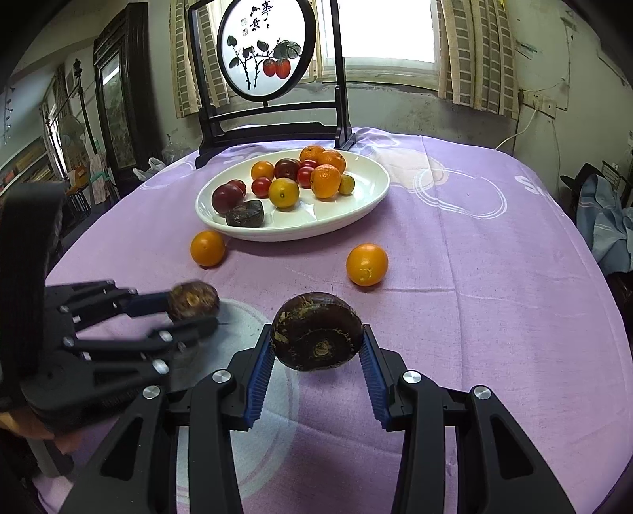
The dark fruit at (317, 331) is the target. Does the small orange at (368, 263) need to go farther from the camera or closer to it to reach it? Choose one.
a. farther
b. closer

b

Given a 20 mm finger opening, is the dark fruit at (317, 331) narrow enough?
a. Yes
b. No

b

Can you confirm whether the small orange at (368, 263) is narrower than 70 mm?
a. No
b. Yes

b

